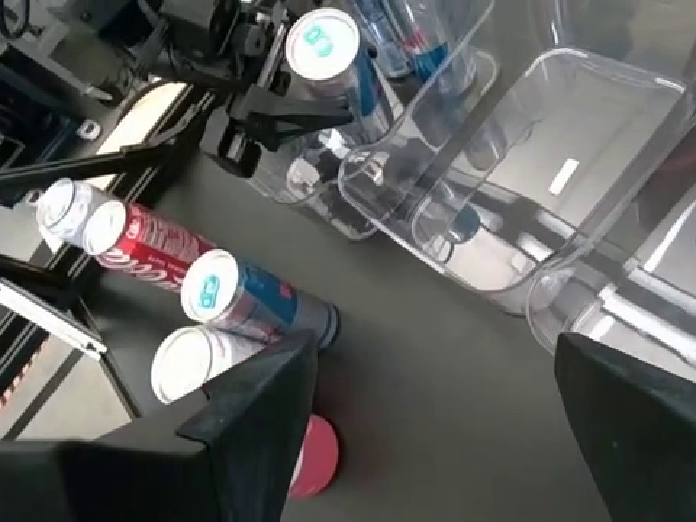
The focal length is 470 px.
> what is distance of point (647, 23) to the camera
33.3 centimeters from the camera.
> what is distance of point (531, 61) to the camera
42.3 centimeters from the camera.
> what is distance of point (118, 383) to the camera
56.1 centimeters from the camera.
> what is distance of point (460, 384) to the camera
36.3 centimeters from the camera.
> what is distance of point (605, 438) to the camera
8.1 centimeters from the camera.
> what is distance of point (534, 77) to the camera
42.0 centimeters from the camera.
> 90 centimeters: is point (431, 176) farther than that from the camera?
nope
